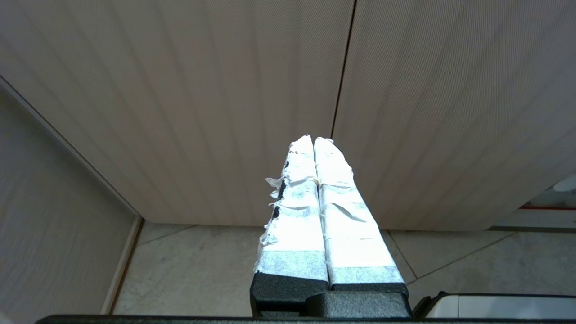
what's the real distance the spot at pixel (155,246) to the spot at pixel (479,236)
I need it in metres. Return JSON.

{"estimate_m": 0.821}

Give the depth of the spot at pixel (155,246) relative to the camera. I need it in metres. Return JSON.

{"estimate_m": 0.725}

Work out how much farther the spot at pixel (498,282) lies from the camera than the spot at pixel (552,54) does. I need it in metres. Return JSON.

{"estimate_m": 0.378}

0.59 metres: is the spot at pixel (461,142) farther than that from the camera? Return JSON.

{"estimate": false}

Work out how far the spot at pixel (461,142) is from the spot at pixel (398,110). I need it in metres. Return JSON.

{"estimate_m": 0.129}

